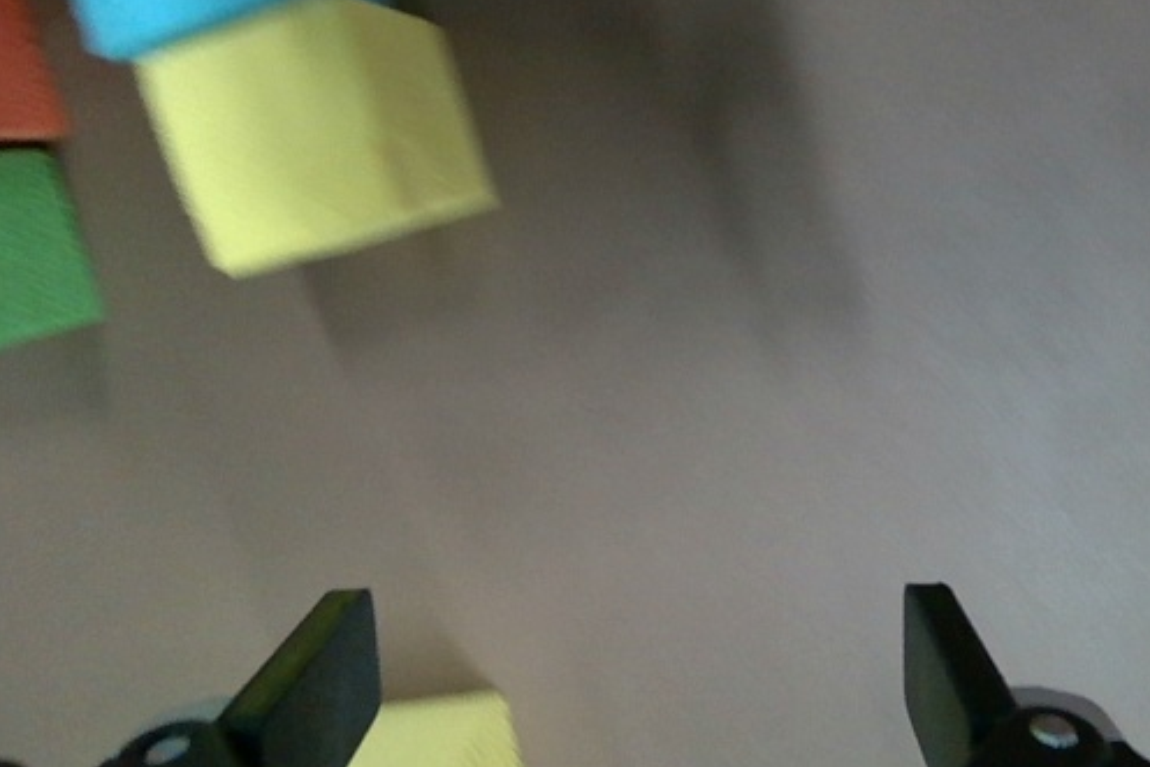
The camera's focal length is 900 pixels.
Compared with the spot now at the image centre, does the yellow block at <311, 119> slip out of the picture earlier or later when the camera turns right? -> earlier
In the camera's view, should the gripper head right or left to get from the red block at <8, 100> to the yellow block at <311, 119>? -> right
